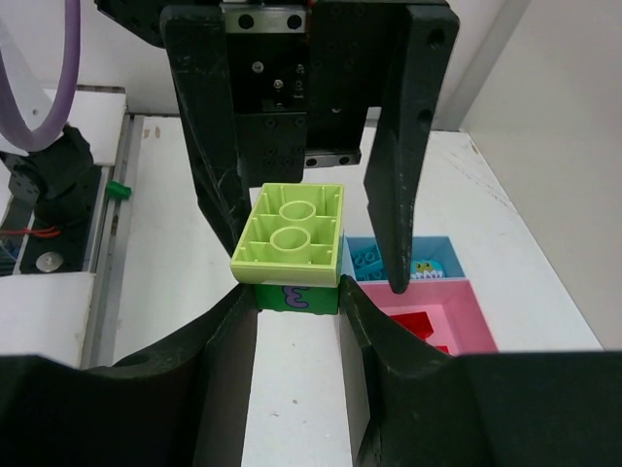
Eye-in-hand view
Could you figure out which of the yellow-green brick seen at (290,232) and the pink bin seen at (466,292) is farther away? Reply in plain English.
Looks like the pink bin.
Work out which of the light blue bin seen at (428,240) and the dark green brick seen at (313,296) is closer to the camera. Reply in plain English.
Going with the dark green brick.
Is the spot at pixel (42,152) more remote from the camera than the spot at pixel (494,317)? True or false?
False
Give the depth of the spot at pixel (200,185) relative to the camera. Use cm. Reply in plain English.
Roughly 18.0 centimetres from the viewpoint.
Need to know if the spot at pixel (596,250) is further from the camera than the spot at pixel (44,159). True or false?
True
